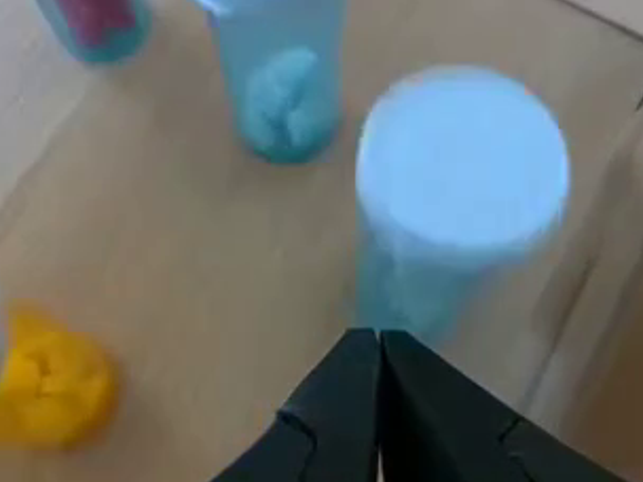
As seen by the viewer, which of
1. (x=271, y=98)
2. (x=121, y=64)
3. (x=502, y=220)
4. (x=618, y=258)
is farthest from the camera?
(x=618, y=258)

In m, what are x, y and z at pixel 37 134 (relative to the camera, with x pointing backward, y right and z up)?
(-0.151, -0.063, 0.023)

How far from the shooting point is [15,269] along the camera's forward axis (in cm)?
14.1

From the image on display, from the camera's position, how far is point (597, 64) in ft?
0.508

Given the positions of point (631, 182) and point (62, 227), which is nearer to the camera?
point (62, 227)

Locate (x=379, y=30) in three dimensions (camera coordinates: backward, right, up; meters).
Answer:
(-0.158, 0.013, 0.048)

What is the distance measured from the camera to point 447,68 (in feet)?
0.508

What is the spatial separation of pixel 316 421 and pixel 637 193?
15.5cm

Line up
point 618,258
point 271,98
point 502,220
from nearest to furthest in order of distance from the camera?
point 502,220
point 271,98
point 618,258

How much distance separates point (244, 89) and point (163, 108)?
31mm

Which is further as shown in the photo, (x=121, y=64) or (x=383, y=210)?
(x=121, y=64)

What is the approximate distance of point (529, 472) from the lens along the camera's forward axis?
63 mm

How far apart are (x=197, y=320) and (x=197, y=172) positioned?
1.27 inches

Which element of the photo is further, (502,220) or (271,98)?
(271,98)

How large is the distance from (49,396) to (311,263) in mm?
56

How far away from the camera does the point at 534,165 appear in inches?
3.30

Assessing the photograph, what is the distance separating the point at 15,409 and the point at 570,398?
0.434 ft

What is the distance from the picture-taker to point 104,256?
14.2cm

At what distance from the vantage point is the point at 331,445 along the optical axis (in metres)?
0.068

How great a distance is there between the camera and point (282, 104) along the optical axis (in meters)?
0.136

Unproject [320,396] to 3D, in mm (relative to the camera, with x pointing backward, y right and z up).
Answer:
(-80, 0, -18)

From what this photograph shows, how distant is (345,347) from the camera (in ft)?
0.323

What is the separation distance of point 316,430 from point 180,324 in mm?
73
